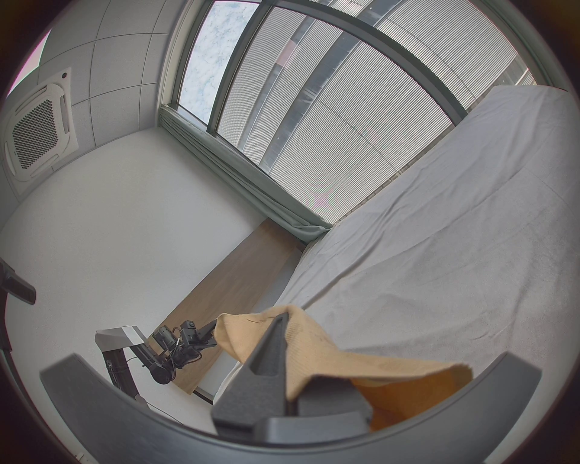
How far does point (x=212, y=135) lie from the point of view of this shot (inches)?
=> Around 56.7in
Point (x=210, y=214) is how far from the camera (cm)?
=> Around 127.2cm
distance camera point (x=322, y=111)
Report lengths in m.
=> Around 0.949m
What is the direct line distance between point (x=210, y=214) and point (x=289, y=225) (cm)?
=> Around 71.0cm
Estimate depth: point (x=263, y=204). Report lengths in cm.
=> Around 140.5cm
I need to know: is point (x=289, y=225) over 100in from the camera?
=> Nope
